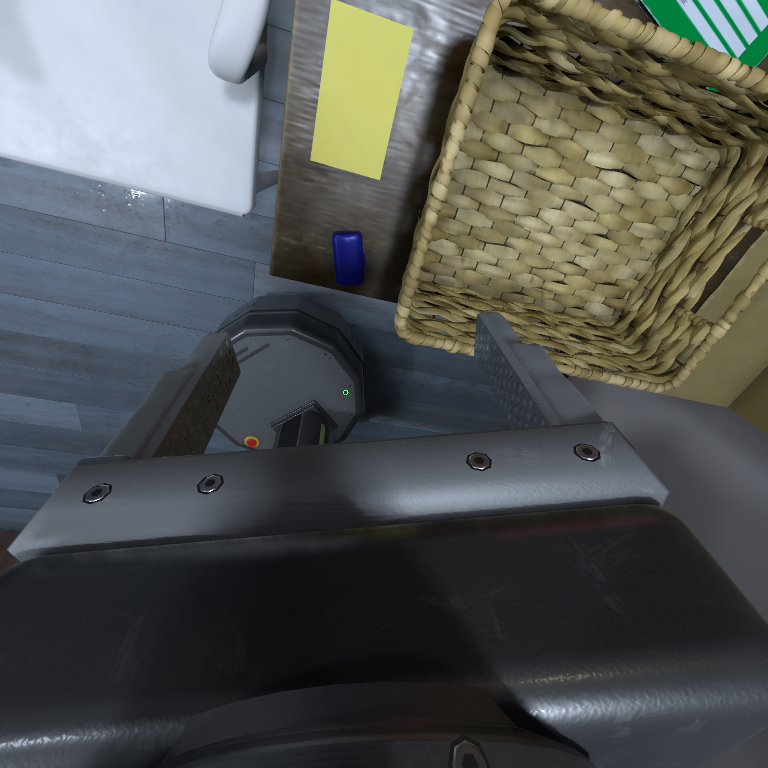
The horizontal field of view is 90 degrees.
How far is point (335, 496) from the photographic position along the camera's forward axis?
0.067 metres

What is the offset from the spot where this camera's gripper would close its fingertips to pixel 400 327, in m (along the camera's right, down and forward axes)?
(0.028, -0.039, 0.220)

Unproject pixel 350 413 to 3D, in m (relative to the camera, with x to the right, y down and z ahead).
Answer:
(-0.108, 0.095, 1.224)

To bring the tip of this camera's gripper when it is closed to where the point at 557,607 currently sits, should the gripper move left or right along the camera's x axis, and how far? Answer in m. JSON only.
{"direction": "right", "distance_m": 0.034}

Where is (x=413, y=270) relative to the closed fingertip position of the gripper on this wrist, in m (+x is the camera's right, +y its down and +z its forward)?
(0.039, -0.087, 0.187)

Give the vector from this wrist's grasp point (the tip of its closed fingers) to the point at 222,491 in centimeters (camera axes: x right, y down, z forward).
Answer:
(-1.7, 3.7, -9.3)

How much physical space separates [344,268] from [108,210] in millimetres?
1030

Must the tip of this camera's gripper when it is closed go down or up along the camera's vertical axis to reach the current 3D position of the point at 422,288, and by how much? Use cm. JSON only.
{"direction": "up", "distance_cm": 9.9}

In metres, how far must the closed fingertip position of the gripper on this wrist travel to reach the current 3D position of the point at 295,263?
0.346

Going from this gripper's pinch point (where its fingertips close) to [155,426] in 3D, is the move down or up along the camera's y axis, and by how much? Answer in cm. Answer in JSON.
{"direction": "down", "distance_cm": 2.9}

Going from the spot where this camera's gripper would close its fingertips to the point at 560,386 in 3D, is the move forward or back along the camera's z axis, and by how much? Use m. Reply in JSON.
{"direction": "back", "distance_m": 0.051}

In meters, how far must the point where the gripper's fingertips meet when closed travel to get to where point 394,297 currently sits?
0.353

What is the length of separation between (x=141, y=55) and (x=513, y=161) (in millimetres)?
615

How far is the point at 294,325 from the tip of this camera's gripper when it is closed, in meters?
0.933

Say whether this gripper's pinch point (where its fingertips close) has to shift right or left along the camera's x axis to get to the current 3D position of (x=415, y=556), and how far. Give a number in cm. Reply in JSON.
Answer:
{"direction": "right", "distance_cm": 1.7}

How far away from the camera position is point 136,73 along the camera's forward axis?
608 mm

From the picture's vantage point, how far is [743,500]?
790mm

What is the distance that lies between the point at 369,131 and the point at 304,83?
0.241 feet

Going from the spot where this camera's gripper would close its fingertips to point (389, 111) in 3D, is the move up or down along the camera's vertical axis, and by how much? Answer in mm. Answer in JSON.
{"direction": "up", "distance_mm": 257}

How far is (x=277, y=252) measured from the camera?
0.459 m
